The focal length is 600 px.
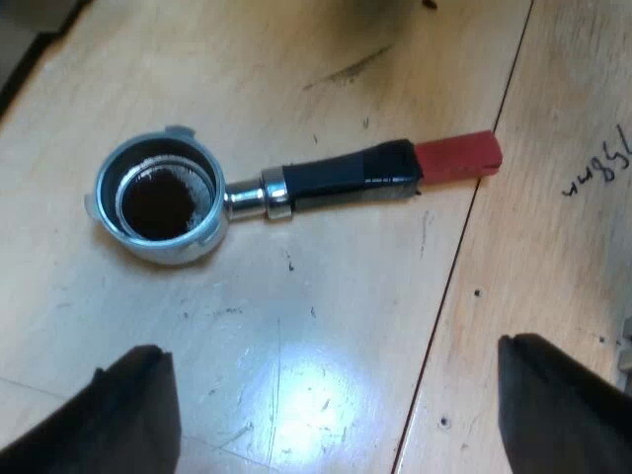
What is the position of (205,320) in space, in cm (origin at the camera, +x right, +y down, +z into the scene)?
(-5.8, 3.4, 29.6)

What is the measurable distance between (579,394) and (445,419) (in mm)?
211

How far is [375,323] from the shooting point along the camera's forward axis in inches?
12.02

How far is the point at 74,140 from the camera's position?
1.058 ft

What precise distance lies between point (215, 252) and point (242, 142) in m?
0.066

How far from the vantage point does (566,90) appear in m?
0.371

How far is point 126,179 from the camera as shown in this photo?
29.4cm

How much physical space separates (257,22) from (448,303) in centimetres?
20.3

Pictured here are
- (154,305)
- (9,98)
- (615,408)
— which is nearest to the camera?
(615,408)

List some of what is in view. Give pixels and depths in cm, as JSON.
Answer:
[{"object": "metal holder", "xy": [297, 186], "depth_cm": 30.6}, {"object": "dark handle", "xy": [341, 176], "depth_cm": 31.0}, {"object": "wooden table", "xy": [326, 336], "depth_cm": 30.0}]

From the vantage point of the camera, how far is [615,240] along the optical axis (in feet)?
1.107

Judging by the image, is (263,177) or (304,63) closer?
(263,177)

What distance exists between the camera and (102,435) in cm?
8.5

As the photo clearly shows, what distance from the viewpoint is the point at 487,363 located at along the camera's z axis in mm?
305

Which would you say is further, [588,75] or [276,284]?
[588,75]

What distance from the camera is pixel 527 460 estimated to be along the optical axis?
0.108 metres

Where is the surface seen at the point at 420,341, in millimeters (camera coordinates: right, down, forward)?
(49, 45, 305)

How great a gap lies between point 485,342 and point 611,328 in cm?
7.0
